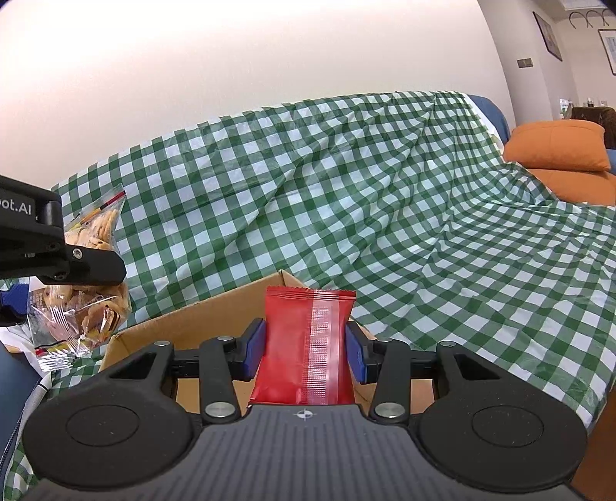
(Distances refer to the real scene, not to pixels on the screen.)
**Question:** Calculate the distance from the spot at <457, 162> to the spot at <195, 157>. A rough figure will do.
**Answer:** 81 cm.

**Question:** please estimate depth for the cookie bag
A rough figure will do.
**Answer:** 11 cm.

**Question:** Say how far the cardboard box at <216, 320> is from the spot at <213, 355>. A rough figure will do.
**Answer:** 33 cm.

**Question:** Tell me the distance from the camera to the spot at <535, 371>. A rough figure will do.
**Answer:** 25 cm.

